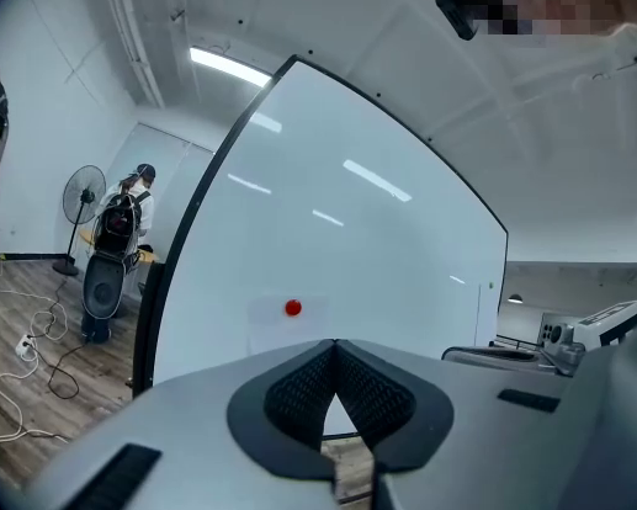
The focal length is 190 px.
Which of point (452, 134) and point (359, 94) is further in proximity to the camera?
point (452, 134)

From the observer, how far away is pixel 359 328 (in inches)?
14.95

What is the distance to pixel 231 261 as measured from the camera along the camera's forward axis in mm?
307

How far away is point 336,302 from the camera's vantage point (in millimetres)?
365

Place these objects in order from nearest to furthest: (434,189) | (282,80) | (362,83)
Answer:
1. (282,80)
2. (434,189)
3. (362,83)

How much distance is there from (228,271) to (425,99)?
2.985 metres

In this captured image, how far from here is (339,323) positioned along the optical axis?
0.366 meters

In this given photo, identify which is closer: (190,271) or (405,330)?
(190,271)

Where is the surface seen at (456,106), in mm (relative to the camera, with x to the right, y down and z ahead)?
(1756, -1960, 1618)

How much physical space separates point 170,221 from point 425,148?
3068mm

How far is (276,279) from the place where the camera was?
330 millimetres

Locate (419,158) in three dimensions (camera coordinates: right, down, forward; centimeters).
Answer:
(28.6, -28.1, 44.8)

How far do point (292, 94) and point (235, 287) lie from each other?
419 mm

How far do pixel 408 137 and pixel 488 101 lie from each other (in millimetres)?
2531

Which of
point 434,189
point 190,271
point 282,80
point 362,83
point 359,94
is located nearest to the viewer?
point 190,271

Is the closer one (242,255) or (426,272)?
(242,255)

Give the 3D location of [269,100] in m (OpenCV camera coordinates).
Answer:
(-0.112, -0.323, 0.320)

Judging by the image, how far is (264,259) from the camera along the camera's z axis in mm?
324

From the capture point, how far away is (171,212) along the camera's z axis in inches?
90.97

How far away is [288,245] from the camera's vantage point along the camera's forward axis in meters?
0.338

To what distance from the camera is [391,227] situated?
0.409 m

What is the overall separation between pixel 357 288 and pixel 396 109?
295.9 cm

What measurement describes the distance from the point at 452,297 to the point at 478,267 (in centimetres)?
20.2
